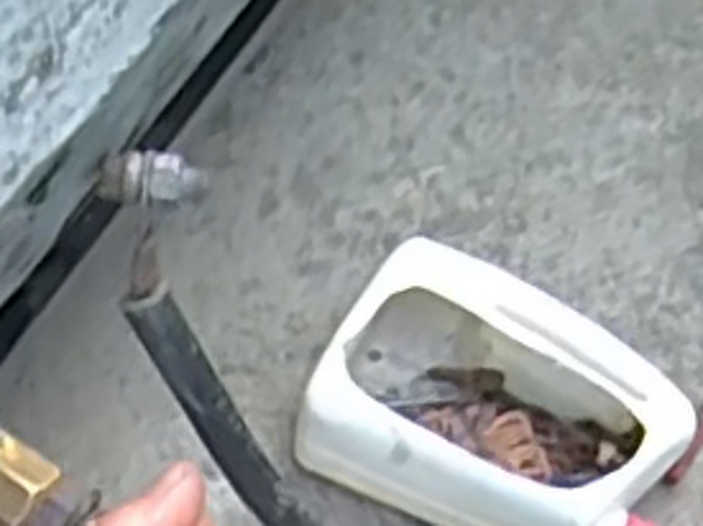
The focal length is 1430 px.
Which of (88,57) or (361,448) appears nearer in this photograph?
(88,57)

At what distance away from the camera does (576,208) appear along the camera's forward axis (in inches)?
42.66

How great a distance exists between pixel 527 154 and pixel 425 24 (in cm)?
16.2

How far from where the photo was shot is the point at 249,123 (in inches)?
43.69

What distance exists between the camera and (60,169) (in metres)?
0.529

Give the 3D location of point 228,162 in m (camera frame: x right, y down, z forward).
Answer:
(-0.092, -0.076, 1.074)

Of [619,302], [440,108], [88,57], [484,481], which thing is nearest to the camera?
[88,57]

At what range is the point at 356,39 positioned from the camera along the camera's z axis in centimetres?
118.4

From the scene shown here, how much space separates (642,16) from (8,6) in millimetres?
847

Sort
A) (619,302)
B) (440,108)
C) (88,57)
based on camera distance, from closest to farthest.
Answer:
1. (88,57)
2. (619,302)
3. (440,108)

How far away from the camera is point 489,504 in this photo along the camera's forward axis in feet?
2.759

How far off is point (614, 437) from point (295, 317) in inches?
9.36

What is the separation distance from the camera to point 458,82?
116.1 cm

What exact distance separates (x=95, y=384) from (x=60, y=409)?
3.2 cm

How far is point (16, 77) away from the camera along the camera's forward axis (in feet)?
1.591

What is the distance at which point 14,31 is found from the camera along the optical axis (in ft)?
1.568

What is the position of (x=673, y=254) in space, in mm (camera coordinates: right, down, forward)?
(241, -7, 1062)

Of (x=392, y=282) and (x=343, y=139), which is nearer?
(x=392, y=282)

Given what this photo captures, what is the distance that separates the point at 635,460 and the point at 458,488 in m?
0.114

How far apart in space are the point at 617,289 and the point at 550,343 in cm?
14.9

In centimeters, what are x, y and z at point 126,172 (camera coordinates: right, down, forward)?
(-9.1, -3.7, 58.2)

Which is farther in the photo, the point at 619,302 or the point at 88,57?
the point at 619,302

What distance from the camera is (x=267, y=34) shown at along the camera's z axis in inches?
45.97
